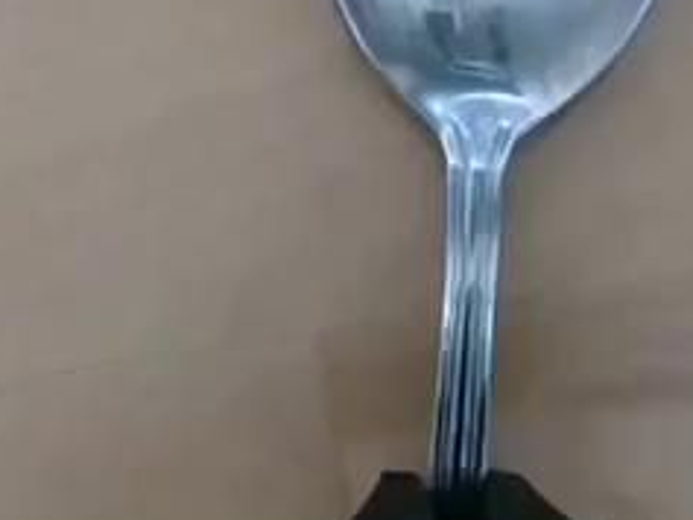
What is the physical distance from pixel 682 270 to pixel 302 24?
0.046 m

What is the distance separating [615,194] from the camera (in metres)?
0.096

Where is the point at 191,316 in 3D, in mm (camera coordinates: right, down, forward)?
(-16, 6, 99)

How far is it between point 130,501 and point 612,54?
0.067 meters

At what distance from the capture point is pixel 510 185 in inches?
3.79

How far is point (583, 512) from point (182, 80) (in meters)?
0.061

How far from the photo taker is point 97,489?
0.099 metres

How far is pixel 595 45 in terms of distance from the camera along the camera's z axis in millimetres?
94

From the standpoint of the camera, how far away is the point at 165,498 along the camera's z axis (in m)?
0.098

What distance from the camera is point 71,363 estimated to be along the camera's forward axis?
0.099 meters

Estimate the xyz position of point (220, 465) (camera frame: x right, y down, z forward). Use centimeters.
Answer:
(-1.3, 2.2, 9.8)

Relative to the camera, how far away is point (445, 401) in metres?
0.095

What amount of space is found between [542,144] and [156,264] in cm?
4.2

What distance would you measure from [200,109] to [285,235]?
16 mm

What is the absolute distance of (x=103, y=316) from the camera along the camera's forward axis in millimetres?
99

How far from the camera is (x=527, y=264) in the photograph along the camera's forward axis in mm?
96

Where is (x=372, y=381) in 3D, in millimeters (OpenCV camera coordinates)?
(3, 13, 97)
